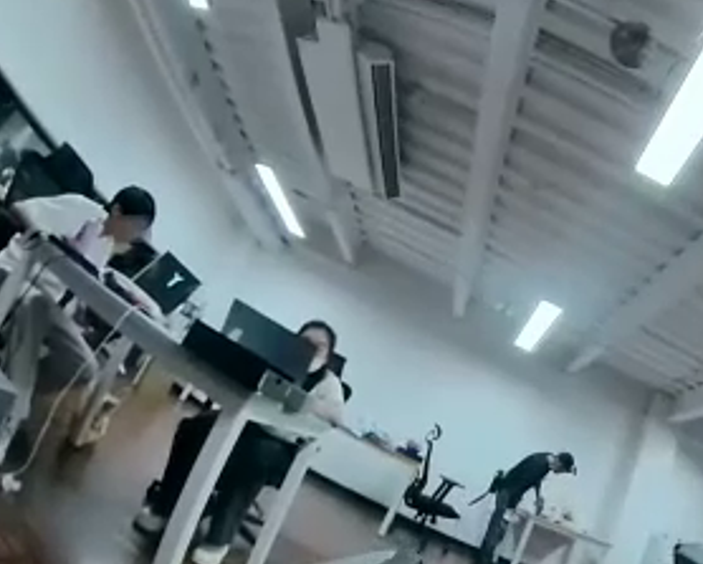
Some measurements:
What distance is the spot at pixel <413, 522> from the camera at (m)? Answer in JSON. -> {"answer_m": 3.87}
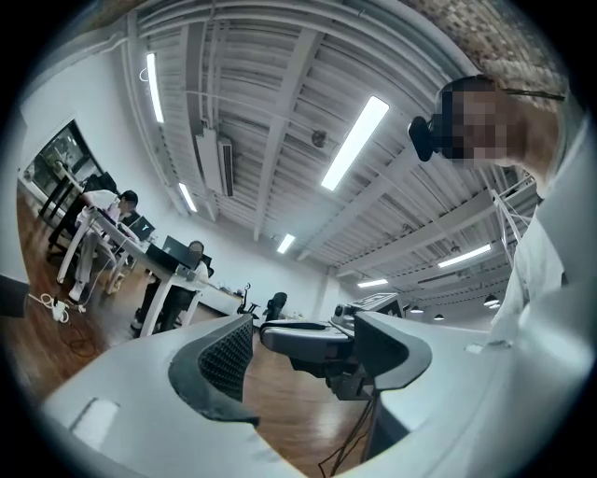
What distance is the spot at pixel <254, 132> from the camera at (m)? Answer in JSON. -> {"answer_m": 1.90}
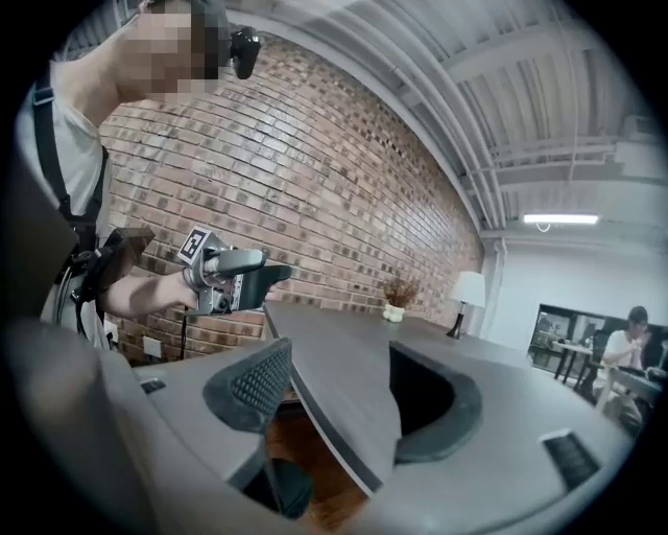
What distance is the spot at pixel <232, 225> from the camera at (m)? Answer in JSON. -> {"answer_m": 0.57}
